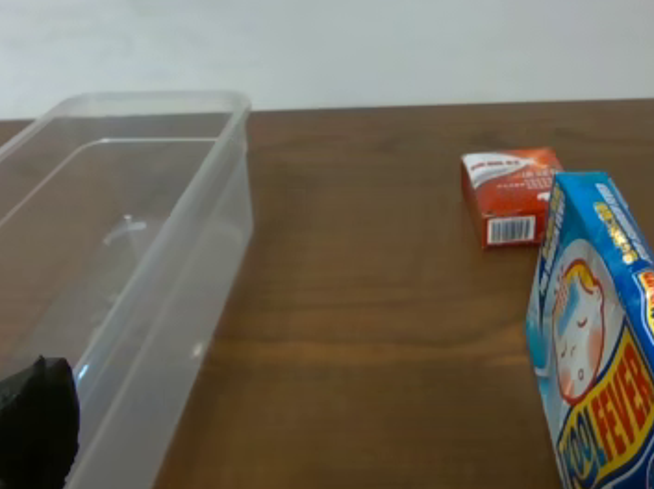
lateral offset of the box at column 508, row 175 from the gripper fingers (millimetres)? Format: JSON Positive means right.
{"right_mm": 93}
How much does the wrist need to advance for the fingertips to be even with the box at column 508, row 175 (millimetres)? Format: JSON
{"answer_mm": 317}
